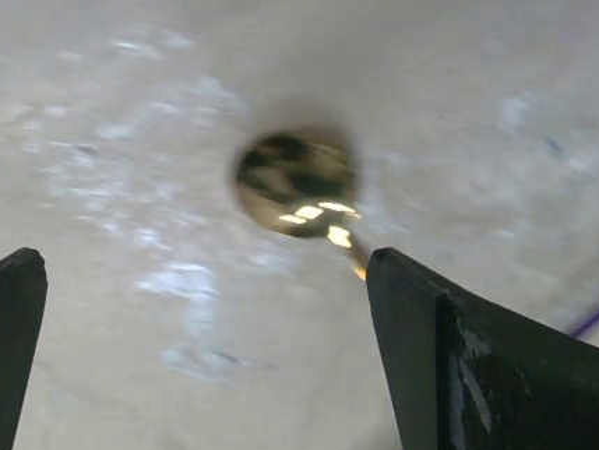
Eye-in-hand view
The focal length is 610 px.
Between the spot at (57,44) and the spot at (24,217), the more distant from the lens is the spot at (24,217).
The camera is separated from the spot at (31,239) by 23.8 cm.
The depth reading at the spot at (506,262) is 22.0 cm.
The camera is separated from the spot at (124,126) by 21.1 cm.
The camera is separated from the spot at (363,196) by 21.4 cm.
